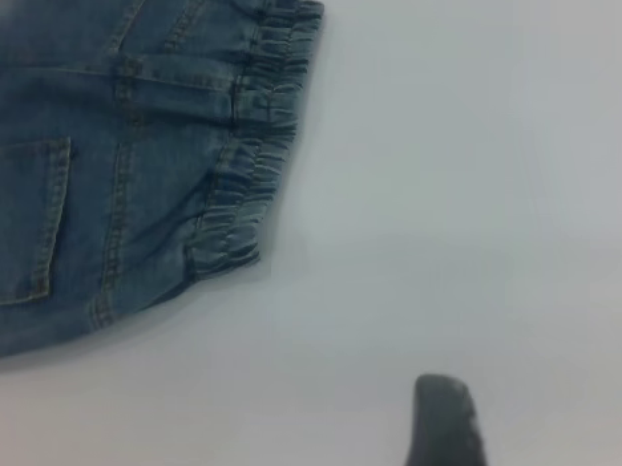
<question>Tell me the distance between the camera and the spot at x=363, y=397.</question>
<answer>0.429 m.</answer>
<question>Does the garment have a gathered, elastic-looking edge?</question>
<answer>Yes, one edge of it is gathered and looks elastic.</answer>
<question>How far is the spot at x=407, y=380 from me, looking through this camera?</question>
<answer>0.432 m.</answer>
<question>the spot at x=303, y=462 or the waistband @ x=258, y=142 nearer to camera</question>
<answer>The spot at x=303, y=462.</answer>
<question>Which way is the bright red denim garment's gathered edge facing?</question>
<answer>The garment is blue, and that edge faces right.</answer>
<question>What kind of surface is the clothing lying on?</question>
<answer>A plain, smooth white surface</answer>
